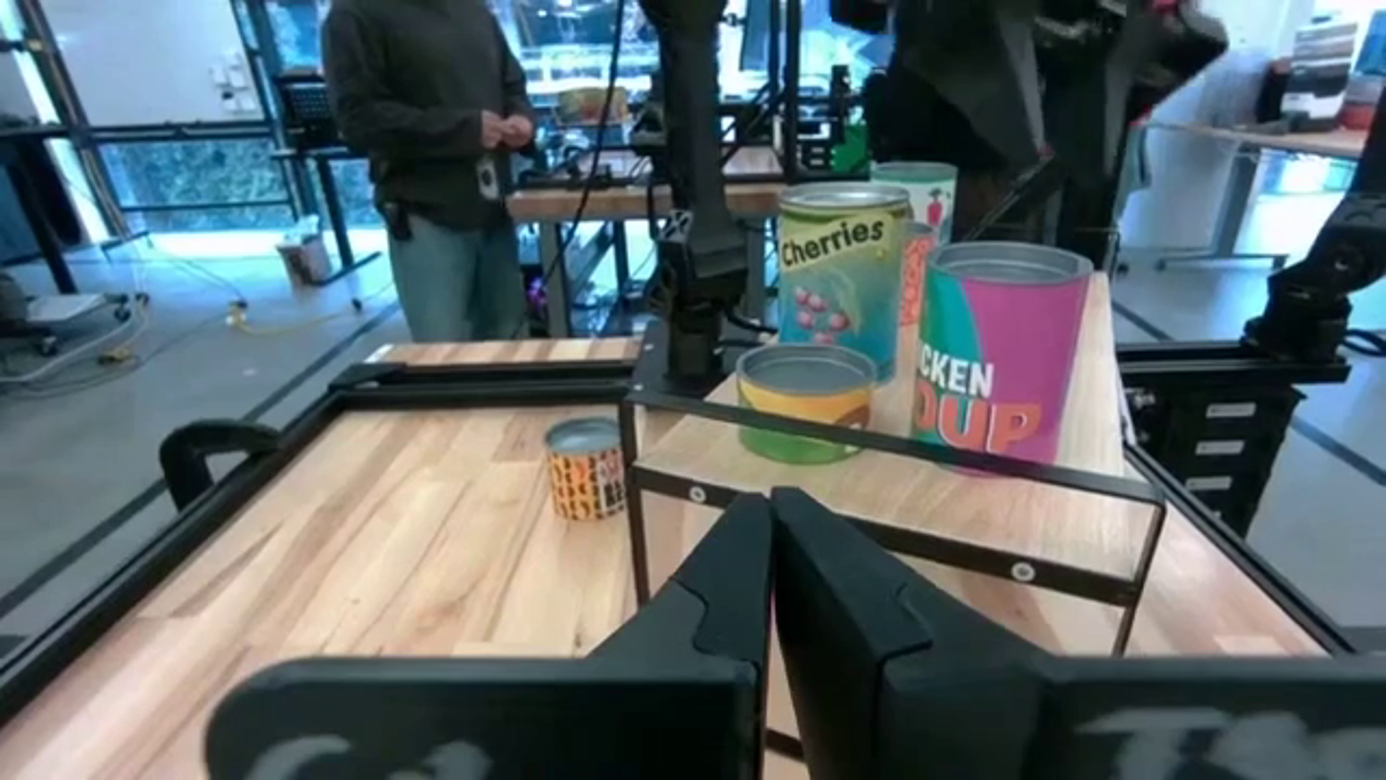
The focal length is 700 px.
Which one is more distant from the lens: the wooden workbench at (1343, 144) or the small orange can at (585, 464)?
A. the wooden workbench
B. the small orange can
A
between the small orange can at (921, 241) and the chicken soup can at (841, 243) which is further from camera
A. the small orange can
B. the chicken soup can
A
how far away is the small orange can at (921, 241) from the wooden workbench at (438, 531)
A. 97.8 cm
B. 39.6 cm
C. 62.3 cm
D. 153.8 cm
B
